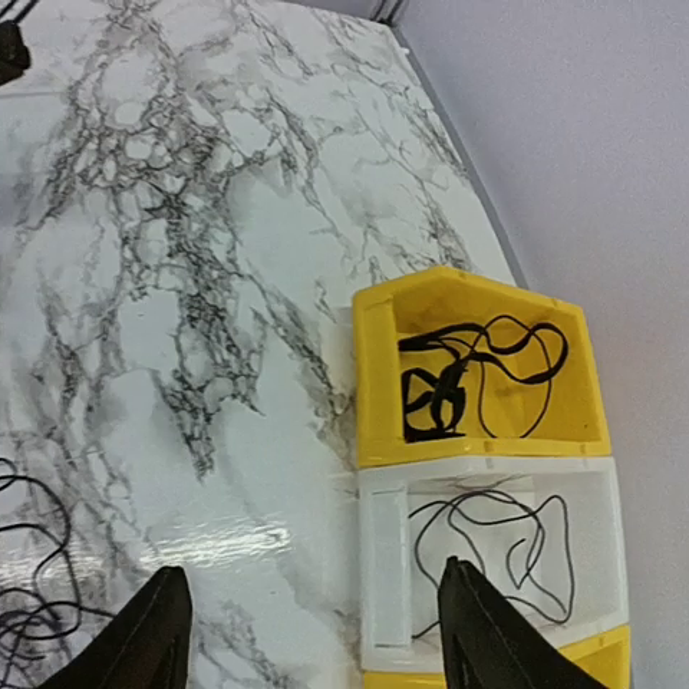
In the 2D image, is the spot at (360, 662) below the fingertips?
yes
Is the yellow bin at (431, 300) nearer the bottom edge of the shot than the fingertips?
no
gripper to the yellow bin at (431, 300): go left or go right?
right
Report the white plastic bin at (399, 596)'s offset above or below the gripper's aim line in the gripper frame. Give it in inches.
6 in down
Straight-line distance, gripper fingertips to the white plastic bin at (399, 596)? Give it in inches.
about 7 in
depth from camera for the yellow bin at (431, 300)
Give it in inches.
about 13 in
